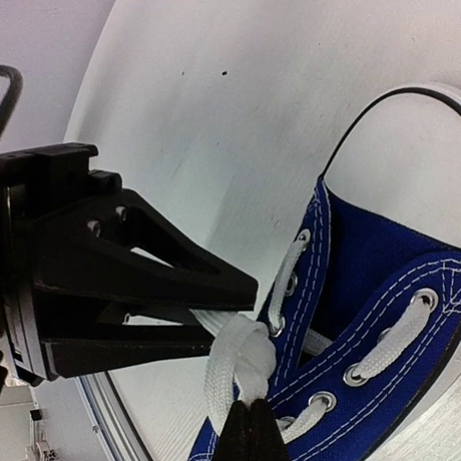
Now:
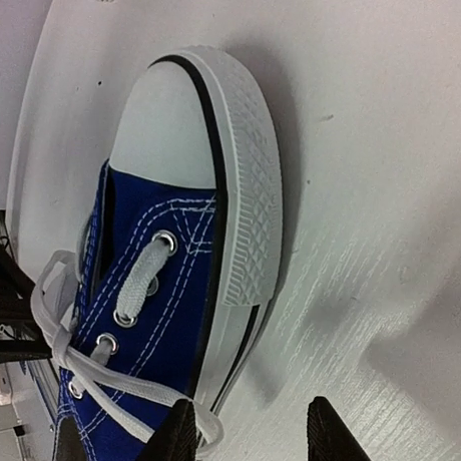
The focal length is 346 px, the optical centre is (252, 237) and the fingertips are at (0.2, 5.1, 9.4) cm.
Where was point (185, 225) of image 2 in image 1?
[450, 286]
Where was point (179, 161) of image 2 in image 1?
[459, 221]
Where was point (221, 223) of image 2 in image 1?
out of view
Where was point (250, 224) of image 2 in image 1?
out of view
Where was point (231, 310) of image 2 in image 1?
[456, 365]
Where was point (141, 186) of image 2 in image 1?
[405, 237]
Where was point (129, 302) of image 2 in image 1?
[376, 363]
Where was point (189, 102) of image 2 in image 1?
out of view
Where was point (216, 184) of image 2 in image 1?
out of view
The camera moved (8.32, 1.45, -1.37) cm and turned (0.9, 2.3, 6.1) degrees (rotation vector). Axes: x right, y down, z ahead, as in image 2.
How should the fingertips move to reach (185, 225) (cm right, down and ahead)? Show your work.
Same point in image 1: (450, 286)
Lens distortion: too large to triangulate
Depth ≈ 11.4 cm
Right of the camera = (x - centre x) * depth / focal length = (185 - 252) * 11.4 / 346 = -2.2 cm
Down from the camera = (y - centre y) * depth / focal length = (225 - 237) * 11.4 / 346 = -0.4 cm
Offset = (right, down, depth) - fingertips = (-2.2, -0.4, 11.4) - (0.2, 5.1, 9.4) = (-2.4, -5.5, 2.0) cm
Is that point where the fingertips would close? no
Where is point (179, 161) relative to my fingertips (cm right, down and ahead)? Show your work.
Same point in image 1: (459, 221)
Lens distortion: too large to triangulate
Depth ≈ 11.1 cm
Right of the camera = (x - centre x) * depth / focal length = (179 - 252) * 11.1 / 346 = -2.3 cm
Down from the camera = (y - centre y) * depth / focal length = (161 - 237) * 11.1 / 346 = -2.4 cm
Offset = (right, down, depth) - fingertips = (-2.3, -2.4, 11.1) - (0.2, 5.1, 9.4) = (-2.5, -7.5, 1.7) cm
Is that point where the fingertips would close? no
